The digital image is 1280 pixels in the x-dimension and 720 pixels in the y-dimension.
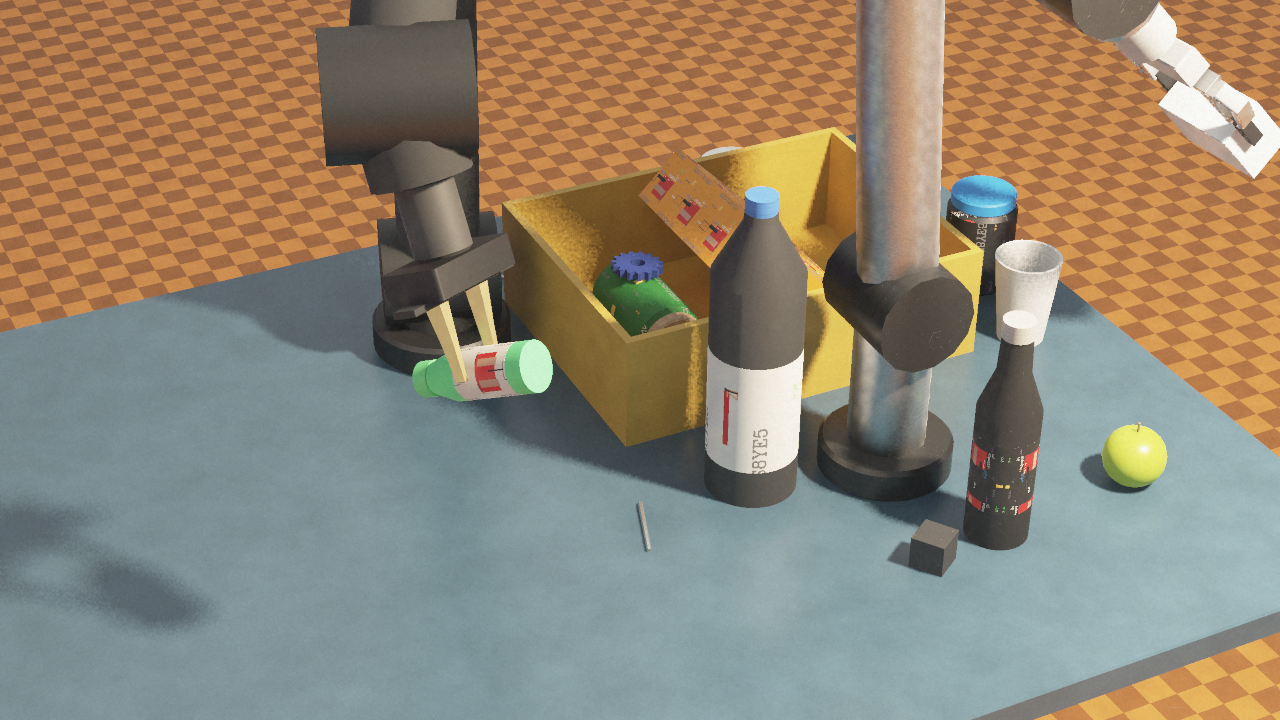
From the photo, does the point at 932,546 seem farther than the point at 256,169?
No

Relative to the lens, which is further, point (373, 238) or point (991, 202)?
point (373, 238)

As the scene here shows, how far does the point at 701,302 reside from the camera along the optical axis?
96.20 inches

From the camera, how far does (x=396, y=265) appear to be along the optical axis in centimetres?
227.2

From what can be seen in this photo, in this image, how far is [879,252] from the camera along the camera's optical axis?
203.5cm

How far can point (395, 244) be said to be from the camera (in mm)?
2277

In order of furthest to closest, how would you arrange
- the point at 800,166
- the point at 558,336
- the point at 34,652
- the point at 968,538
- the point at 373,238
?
the point at 373,238
the point at 800,166
the point at 558,336
the point at 968,538
the point at 34,652

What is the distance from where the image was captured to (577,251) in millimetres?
2449

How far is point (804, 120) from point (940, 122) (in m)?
2.31

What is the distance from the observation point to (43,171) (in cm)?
408.2

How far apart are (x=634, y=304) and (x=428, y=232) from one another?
0.57 metres

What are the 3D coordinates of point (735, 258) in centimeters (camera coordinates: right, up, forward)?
(8.4, 9.0, 202.2)

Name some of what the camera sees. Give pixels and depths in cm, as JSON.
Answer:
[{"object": "gear", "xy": [637, 266], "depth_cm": 234.7}, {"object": "block", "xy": [933, 548], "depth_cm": 204.7}]

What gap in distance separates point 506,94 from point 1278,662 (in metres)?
1.96

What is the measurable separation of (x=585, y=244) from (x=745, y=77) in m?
2.03

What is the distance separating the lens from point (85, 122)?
13.915 feet

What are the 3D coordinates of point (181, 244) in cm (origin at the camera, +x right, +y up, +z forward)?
(-77.6, 19.6, 387.1)

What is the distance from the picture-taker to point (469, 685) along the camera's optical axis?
1.93 meters
